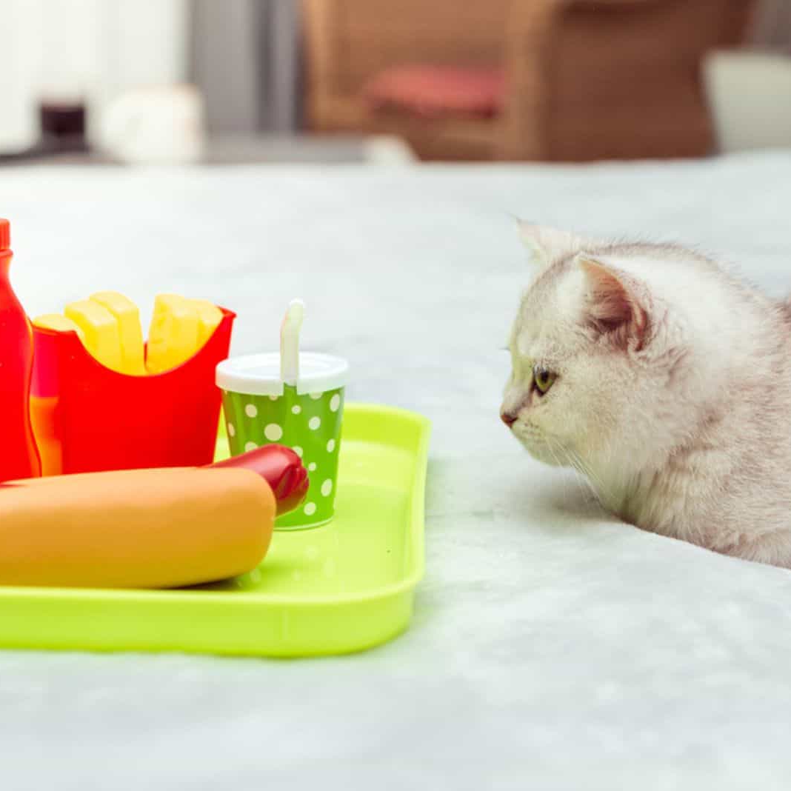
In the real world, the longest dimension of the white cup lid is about 53 millimetres.
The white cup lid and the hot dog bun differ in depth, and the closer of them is the hot dog bun.
